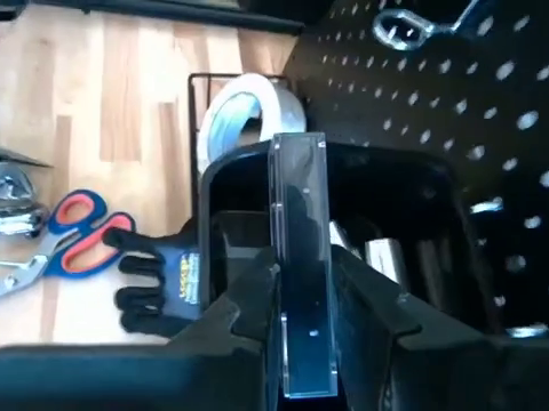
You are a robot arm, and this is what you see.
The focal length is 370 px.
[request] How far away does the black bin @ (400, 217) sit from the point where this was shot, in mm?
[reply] 183 mm
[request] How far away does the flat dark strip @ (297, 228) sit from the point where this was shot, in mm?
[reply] 97 mm
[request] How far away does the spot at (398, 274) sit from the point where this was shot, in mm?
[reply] 170 mm
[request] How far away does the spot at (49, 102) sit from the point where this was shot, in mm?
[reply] 392 mm
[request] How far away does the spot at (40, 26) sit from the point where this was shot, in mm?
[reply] 424 mm
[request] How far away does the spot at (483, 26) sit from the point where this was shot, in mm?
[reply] 160 mm
